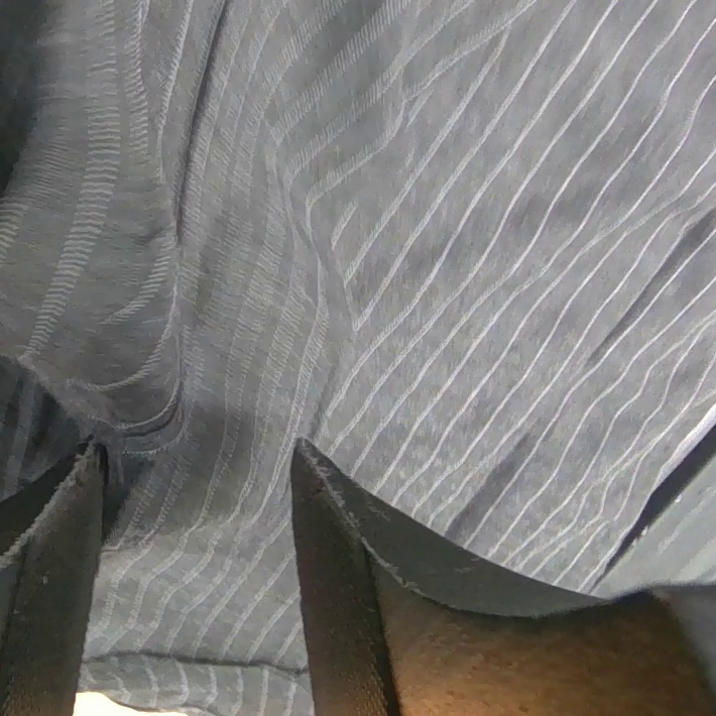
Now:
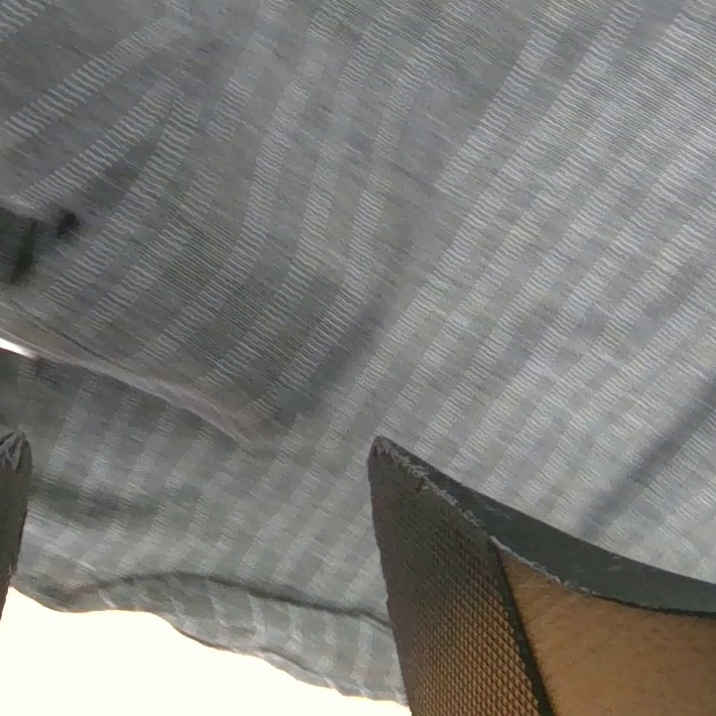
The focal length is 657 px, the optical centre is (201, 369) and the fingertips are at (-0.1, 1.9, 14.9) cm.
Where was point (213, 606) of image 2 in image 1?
[149, 677]
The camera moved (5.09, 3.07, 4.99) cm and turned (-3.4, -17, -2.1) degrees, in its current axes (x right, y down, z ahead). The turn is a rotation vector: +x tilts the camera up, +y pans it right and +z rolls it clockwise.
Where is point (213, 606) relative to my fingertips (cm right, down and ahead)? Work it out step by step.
Match in image 1: (149, 677)
Lens distortion: small
Without the rotation = (149, 677) rotated by (3.4, 17, 2.1) degrees = (335, 637)
Disparity in x = 335 - 213 = 122 px
Pixels from centre = 335 - 201 = 134 px
Depth = (focal length * move right - pixels from centre * move ahead) / disparity = (657 * 5.09 - 134 * 4.99) / 122 = (3344.13 - 668.66) / 122 = 2675.47 / 122 = 21.9 cm
Right of the camera = (x - centre x) * depth / focal length = (213 - 201) * 21.9 / 657 = 0.4 cm
Down from the camera = (y - centre y) * depth / focal length = (606 - 369) * 21.9 / 657 = 7.9 cm
From the fingertips = (right, down, depth) - fingertips = (0.4, 7.9, 21.9) - (-0.1, 1.9, 14.9) = (0.5, 6.0, 7.0) cm
Would closing now pinch that exact spot? no
